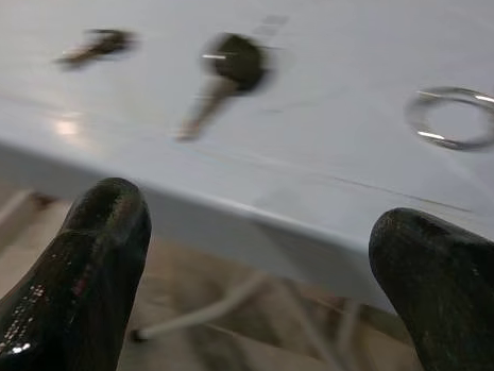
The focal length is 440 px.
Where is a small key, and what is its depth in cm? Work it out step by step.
Pixel: (111, 40)
Edge pixels: (63, 57), (127, 32)
Size in pixels = √((127 − 63)² + (57 − 32)²) = 69 px
Real size ≈ 4.7 cm
Depth = focal length × real size / size in pixels = 440 × 4.7 / 69 = 30.0 cm
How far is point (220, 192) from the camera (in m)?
0.195
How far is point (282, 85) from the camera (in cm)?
24.5
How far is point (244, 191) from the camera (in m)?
0.194
